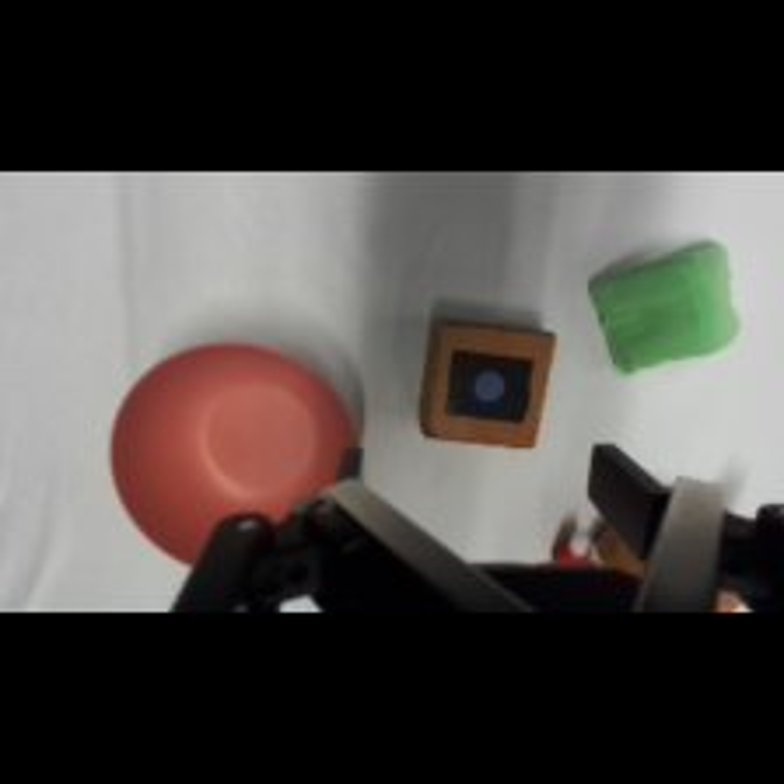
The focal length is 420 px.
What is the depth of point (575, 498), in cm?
37.1
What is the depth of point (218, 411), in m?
0.345
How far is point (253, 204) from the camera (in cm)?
31.6
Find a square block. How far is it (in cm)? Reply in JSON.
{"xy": [484, 386], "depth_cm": 31.1}
